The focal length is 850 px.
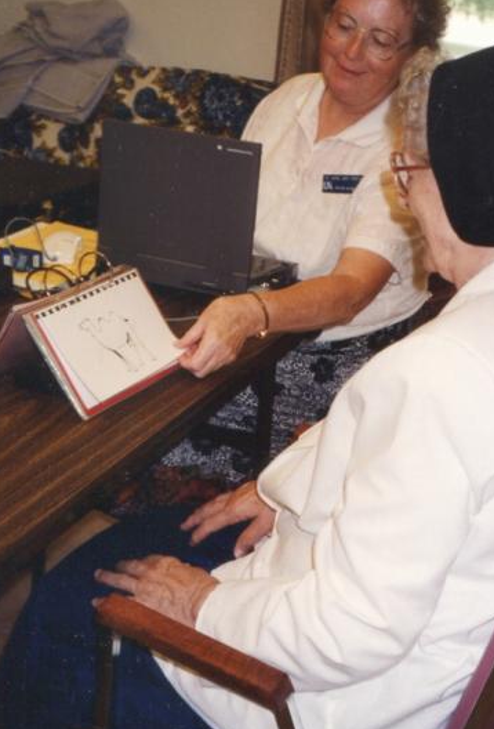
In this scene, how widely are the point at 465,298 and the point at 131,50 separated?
2893 mm

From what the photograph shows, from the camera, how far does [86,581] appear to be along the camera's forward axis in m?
1.32

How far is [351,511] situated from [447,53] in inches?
28.6

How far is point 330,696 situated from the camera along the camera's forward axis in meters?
1.05

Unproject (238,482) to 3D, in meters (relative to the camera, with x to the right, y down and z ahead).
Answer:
(-0.02, 0.29, 2.07)

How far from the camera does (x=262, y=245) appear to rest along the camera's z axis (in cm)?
204

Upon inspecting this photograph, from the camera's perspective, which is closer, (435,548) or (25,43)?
(435,548)

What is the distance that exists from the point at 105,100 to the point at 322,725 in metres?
2.71

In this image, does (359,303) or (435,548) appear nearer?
(435,548)

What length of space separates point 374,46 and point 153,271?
755mm

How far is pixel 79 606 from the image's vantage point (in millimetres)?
1285

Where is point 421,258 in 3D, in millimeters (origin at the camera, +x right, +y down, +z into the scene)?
(401, -243, 1937)

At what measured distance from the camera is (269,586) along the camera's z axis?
107 cm

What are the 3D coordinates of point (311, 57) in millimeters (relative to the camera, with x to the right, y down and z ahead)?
(235, -1124, 3091)

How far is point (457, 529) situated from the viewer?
2.86ft

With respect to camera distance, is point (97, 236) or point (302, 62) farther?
point (302, 62)

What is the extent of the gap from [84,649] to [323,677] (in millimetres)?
405

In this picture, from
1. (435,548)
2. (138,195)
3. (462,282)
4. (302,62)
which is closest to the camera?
(435,548)

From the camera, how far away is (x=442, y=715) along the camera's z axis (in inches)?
41.2

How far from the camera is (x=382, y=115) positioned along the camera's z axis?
1981 millimetres

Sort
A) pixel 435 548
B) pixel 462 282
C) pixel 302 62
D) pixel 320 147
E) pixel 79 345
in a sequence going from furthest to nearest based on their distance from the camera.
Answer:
pixel 302 62 > pixel 320 147 > pixel 79 345 > pixel 462 282 > pixel 435 548

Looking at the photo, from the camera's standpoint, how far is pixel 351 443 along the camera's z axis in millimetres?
1038

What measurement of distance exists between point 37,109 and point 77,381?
2.35 meters
